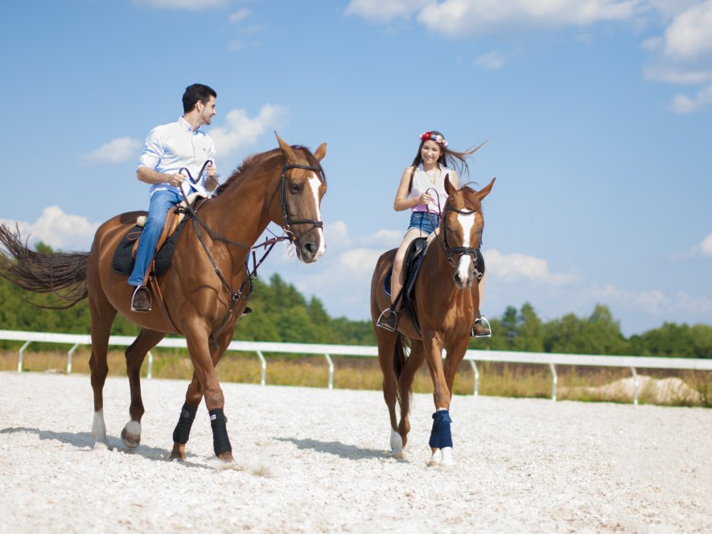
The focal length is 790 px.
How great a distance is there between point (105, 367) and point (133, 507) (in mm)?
4308

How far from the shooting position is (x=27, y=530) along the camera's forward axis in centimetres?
466

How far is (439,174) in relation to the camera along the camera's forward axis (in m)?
9.28

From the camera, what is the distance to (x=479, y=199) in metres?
8.31

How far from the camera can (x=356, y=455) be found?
30.3ft

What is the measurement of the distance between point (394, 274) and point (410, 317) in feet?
1.88

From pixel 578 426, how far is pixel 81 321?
1349 inches

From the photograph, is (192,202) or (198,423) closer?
(192,202)

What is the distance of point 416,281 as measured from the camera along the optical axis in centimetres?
911

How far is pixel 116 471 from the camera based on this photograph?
6314 millimetres

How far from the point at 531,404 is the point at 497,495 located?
39.6 ft

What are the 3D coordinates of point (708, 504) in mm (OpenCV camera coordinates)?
(3079, 2077, 6895)

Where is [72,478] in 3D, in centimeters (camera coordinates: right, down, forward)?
(-210, 157, 593)

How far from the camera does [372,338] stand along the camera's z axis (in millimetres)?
69235

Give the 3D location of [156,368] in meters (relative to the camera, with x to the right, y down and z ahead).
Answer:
(-6.26, 3.19, 25.05)

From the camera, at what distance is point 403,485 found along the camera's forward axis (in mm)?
6717

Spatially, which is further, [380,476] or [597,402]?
[597,402]

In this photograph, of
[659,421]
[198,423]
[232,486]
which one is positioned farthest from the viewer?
[659,421]

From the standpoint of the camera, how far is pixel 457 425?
13.2 metres

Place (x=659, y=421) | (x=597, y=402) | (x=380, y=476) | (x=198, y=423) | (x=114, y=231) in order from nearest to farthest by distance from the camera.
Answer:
1. (x=380, y=476)
2. (x=114, y=231)
3. (x=198, y=423)
4. (x=659, y=421)
5. (x=597, y=402)

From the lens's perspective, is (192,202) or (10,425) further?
(10,425)

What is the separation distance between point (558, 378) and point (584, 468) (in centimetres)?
1311

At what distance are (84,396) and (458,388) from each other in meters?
10.1
